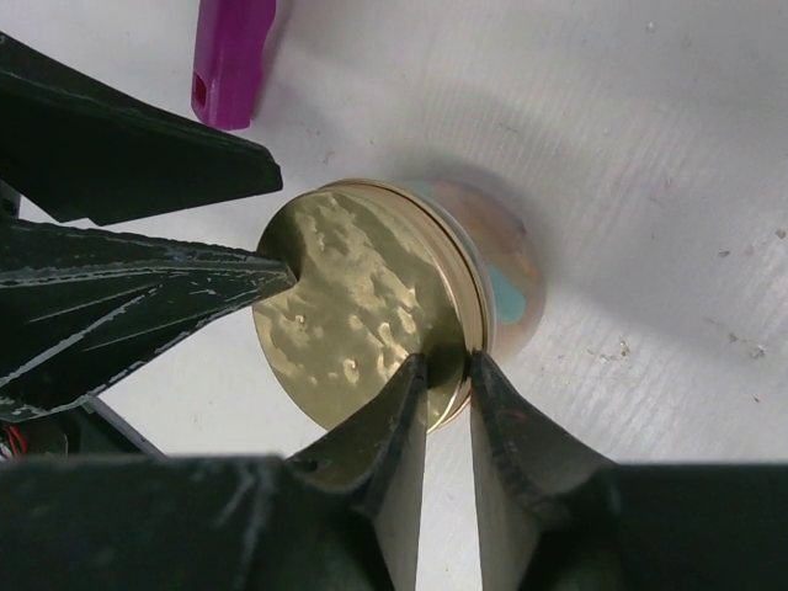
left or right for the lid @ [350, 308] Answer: Left
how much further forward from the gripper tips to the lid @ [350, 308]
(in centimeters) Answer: Approx. 1.8 centimetres
